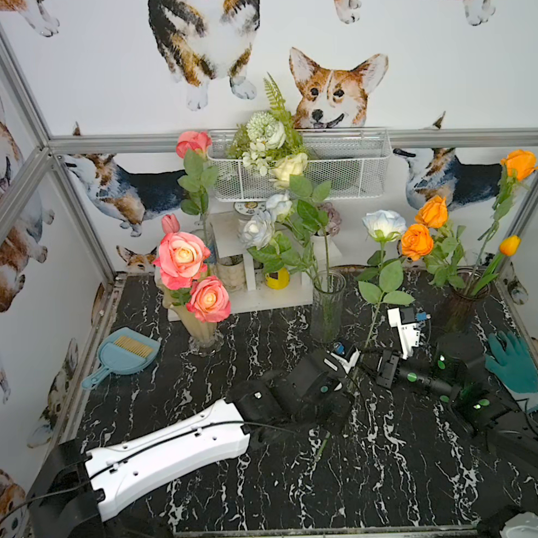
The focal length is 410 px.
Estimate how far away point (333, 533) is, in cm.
80.3
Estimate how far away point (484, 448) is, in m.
0.603
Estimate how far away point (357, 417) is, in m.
0.940
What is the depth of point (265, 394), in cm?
55.4
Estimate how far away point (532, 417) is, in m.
0.938
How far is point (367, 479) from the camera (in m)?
0.852
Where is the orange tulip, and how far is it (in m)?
(510, 245), 0.857 m
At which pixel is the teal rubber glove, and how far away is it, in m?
(510, 350), 1.037 m
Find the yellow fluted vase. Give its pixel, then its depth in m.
(205, 341), 1.040 m
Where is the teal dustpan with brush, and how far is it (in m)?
(124, 351), 1.046 m
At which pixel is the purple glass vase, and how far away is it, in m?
(462, 300), 0.918 m
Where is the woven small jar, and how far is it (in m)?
(231, 269), 1.136 m
